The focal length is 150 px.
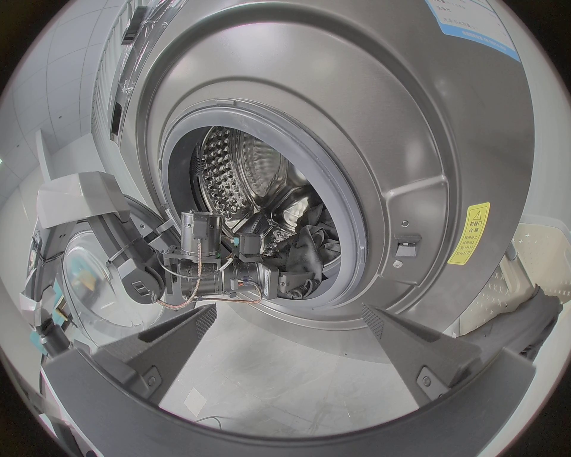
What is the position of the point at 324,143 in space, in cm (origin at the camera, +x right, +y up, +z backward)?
(2.4, 5.4, -8.9)

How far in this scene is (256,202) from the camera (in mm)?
558

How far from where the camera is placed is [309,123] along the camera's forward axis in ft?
0.28

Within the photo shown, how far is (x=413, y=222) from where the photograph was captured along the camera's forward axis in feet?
0.30

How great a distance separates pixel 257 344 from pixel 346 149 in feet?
2.09

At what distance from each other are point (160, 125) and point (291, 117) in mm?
184

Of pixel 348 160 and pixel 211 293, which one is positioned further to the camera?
pixel 211 293

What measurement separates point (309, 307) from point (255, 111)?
0.27 meters

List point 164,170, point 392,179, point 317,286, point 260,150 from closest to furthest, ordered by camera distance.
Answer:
point 392,179 < point 164,170 < point 317,286 < point 260,150

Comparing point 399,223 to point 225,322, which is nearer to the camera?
point 399,223

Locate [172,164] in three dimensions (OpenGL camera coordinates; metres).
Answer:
(-0.158, 0.090, -0.177)

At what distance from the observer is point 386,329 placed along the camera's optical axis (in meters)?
0.06

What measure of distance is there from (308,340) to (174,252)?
40.4cm

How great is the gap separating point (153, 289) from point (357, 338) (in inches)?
13.61

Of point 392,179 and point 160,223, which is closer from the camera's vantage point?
point 392,179

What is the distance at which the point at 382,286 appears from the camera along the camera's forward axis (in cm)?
14.1

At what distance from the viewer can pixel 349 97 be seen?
0.07 meters

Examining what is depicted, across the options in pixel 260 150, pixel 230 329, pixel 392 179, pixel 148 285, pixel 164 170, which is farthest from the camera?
pixel 230 329

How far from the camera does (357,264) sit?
13.3 centimetres

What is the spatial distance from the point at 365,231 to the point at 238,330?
0.66 meters

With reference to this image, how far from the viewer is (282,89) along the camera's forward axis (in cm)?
7.9

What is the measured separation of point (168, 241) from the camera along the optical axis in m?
0.28

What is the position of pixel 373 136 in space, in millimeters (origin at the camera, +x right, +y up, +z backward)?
(50, 53, -74)
